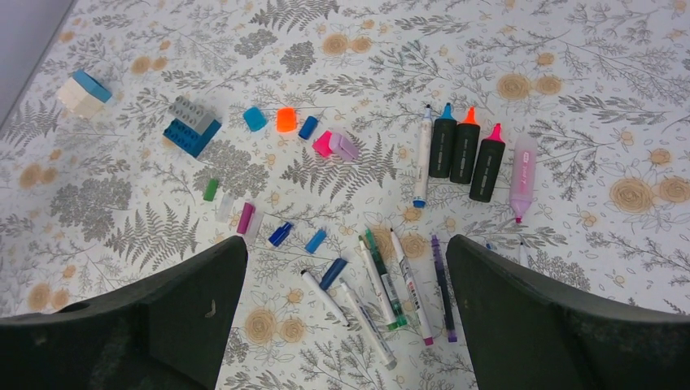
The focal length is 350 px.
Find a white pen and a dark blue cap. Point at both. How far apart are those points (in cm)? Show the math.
White pen: at (322, 294), depth: about 40.8 cm
Dark blue cap: at (338, 264), depth: about 41.5 cm
Gap across the image: about 3.8 cm
Depth gap = 41.5 - 40.8 = 0.7 cm
Total distance = sqrt(gap across the image^2 + depth gap^2) = sqrt(3.8^2 + 0.7^2) = 3.9 cm
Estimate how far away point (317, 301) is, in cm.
41.7
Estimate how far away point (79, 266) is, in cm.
51.1
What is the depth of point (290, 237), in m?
0.45
